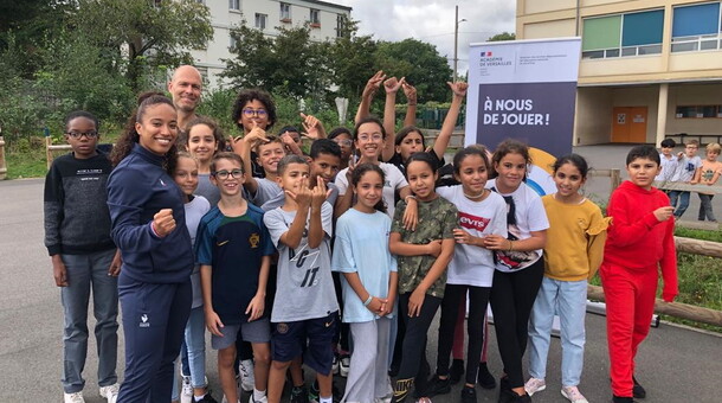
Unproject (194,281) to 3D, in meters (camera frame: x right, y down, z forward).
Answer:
(-1.04, 0.50, 3.16)

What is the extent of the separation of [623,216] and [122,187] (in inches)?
125

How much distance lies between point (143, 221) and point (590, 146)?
3069 centimetres

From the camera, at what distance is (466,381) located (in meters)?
3.54

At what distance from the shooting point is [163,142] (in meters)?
2.59

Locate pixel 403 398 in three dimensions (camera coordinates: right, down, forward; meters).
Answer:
(0.28, 1.32, 3.39)

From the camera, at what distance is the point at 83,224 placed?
3.18 m

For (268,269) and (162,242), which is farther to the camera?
(268,269)

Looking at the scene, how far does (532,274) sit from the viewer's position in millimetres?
3543

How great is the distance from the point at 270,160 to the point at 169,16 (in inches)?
1075

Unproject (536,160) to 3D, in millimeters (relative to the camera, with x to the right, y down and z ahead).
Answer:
(1561, -363, 4504)

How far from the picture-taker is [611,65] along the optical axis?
86.7ft

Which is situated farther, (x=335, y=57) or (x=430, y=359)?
(x=335, y=57)

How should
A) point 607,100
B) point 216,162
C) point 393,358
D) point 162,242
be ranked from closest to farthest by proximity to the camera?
point 162,242
point 216,162
point 393,358
point 607,100

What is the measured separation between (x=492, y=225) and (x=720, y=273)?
4.18 meters

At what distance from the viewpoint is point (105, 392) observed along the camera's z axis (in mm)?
3482

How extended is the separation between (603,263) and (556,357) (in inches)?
41.2

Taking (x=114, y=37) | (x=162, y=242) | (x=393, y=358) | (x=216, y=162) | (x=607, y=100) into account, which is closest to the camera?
(x=162, y=242)

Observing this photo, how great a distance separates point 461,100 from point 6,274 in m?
5.90

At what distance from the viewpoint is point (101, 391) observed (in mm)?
3512

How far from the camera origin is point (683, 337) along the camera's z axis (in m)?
4.61

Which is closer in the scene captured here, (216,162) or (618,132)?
(216,162)

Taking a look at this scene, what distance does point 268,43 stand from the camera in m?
28.4
